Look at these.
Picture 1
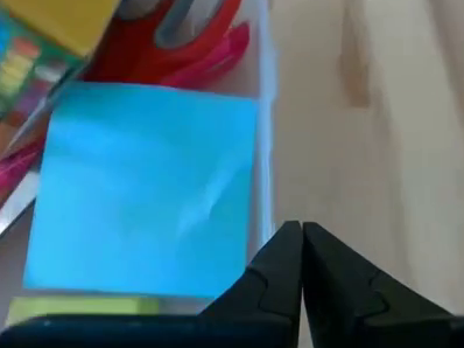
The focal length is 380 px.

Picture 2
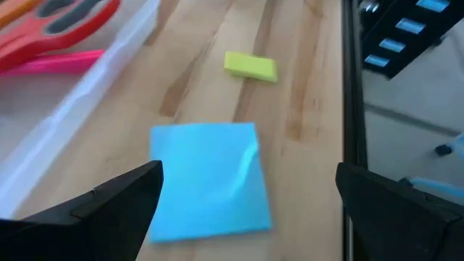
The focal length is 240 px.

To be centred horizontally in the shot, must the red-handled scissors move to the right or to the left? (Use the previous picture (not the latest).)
Right.
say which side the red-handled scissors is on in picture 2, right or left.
Left.
